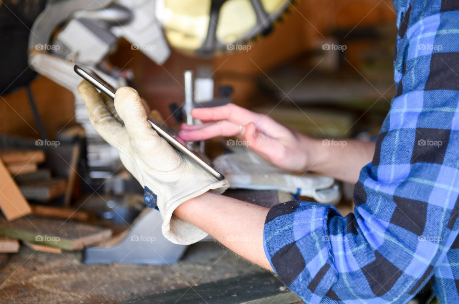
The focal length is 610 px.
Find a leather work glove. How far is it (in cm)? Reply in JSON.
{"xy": [151, 159], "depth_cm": 69.9}
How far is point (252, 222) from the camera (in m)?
0.679
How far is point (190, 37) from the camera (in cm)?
110.1
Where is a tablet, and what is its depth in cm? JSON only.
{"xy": [157, 128], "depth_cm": 69.9}
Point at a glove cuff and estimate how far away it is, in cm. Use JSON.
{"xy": [184, 227], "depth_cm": 73.6}
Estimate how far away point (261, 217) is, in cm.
68.2
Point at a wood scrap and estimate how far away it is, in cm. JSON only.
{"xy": [72, 174], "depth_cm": 116.4}
